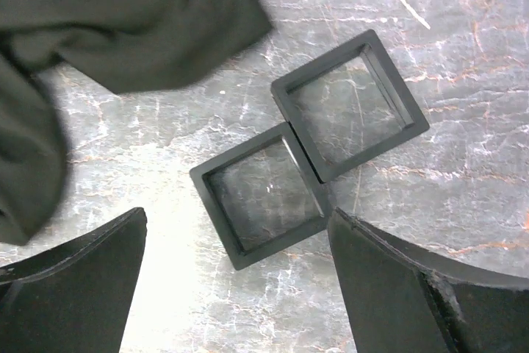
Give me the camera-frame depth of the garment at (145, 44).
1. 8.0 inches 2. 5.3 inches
1
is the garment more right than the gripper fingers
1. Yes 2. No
2
